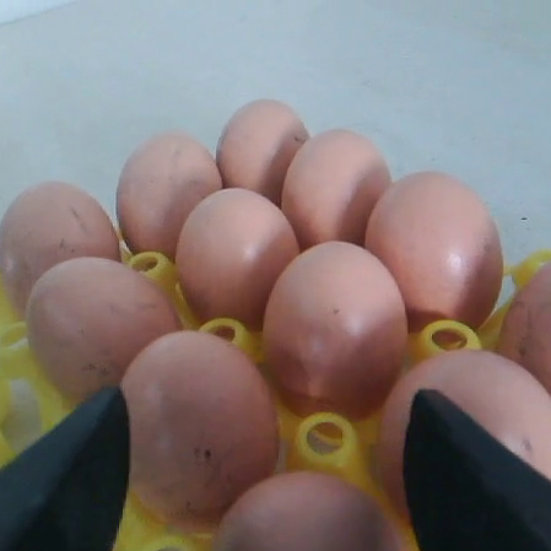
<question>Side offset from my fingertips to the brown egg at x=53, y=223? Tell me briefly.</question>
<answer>Should be 0.073 m to the left.</answer>
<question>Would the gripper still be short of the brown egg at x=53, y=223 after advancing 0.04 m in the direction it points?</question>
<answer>yep</answer>
